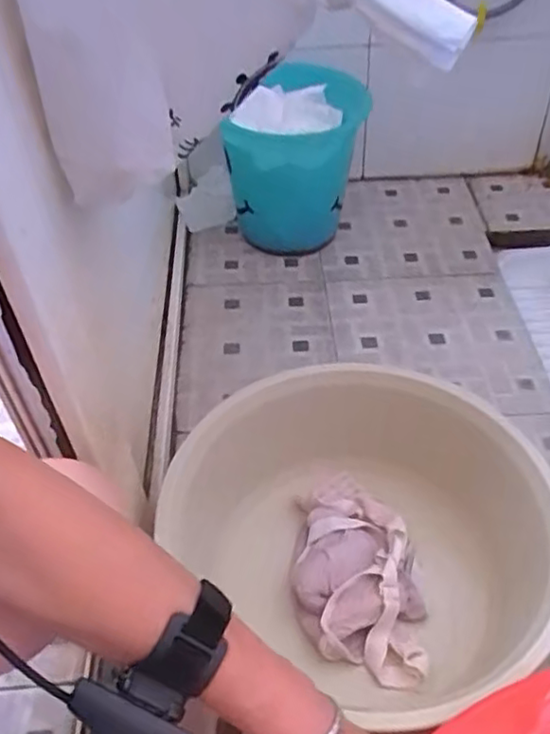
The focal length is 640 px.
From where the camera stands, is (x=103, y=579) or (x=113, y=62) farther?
(x=113, y=62)

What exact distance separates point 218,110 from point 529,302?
72.0 cm

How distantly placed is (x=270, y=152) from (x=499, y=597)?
630mm

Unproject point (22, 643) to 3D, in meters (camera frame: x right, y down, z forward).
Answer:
(-0.139, 0.152, 0.355)

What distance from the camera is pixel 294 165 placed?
3.016 ft

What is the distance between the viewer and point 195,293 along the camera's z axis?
40.22 inches

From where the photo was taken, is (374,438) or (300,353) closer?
(374,438)

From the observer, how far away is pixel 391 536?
0.658 metres

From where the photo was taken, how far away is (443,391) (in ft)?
2.183

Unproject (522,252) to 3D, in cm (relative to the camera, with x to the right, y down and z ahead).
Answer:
(43.7, -20.2, 112.6)

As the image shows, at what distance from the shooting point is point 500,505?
27.31 inches

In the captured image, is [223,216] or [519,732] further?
[223,216]

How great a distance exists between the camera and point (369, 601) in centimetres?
60.3

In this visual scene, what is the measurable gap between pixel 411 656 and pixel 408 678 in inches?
0.84

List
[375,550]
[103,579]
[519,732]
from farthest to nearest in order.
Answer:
[375,550] > [519,732] > [103,579]

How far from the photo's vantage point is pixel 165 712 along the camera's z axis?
1.144ft

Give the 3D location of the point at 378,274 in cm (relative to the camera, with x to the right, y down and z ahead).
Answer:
(16.7, -15.0, 103.2)

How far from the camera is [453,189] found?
46.92 inches

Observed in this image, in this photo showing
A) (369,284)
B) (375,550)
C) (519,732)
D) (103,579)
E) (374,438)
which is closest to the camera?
(103,579)

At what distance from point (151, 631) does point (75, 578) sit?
2.02 inches

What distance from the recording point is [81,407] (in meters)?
0.458

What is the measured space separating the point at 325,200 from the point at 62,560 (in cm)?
78.0

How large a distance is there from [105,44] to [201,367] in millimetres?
498
